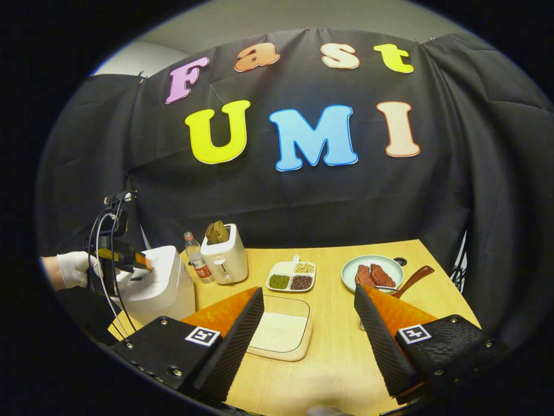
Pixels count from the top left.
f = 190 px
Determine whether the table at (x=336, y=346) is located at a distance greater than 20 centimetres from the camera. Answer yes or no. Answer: yes
